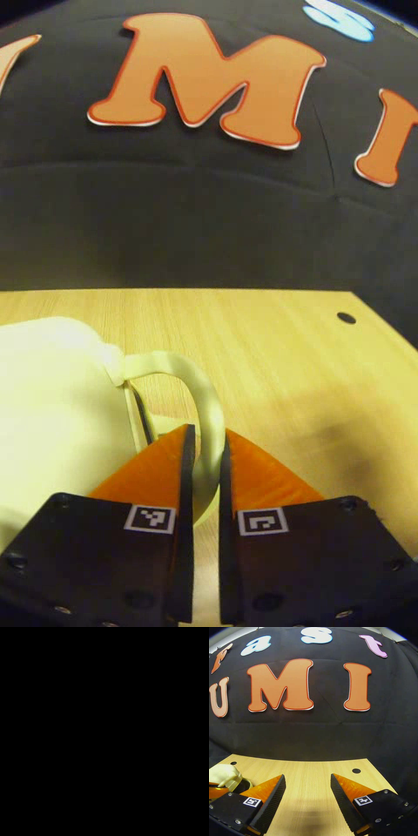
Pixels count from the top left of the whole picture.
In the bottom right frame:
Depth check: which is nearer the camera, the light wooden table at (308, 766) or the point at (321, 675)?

the point at (321, 675)

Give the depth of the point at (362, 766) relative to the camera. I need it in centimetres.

56 cm

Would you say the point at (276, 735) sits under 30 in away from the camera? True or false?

true

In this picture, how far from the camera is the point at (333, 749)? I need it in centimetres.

59 cm

